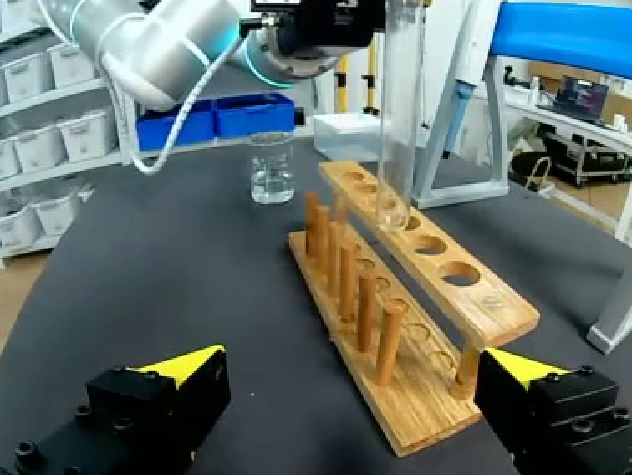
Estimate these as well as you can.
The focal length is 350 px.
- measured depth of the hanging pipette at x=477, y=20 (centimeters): 29.3
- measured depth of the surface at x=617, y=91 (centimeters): 307.6
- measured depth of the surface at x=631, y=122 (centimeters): 228.0
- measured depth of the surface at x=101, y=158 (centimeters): 161.2
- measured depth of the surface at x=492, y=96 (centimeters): 39.6
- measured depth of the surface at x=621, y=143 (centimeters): 116.4
